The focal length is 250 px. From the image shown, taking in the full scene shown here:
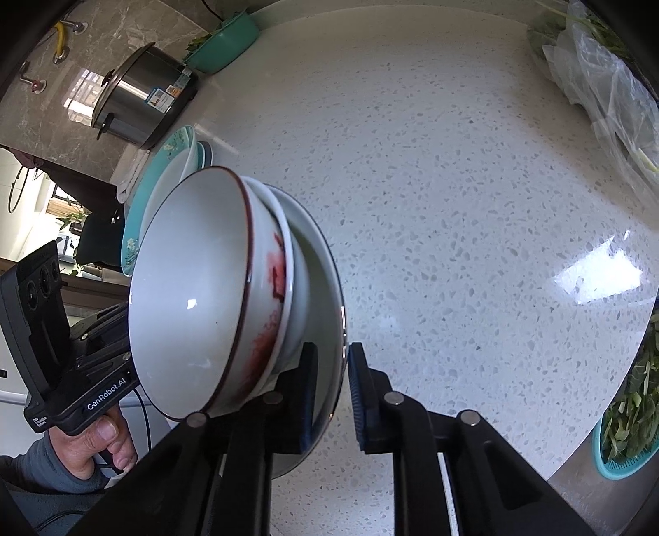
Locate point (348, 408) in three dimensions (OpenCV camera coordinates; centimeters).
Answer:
(1.0, 7.0, 12.9)

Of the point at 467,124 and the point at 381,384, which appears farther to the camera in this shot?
the point at 467,124

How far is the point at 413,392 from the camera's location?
11.4 centimetres

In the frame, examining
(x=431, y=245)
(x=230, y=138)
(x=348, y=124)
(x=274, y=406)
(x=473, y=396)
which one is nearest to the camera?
(x=274, y=406)

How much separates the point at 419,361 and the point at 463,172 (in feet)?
0.352

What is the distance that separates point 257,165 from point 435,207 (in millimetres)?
161

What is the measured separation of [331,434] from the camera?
0.131 m

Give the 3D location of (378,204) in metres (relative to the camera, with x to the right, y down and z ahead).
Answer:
(0.029, -0.047, 0.143)

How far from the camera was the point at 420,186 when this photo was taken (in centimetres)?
13.1

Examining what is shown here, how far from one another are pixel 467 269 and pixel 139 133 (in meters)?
0.655

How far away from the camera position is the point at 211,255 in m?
0.142

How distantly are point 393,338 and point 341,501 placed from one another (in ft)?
0.376

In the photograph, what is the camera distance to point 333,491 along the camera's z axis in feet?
0.399

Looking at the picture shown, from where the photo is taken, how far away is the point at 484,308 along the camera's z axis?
0.105 m

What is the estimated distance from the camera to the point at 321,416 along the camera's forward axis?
0.102m

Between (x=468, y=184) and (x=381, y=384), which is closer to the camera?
(x=381, y=384)

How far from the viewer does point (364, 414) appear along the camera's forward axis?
0.073 meters

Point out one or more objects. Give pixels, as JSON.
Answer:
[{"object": "steel cooker", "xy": [139, 98]}, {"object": "top bowl", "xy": [193, 297]}]
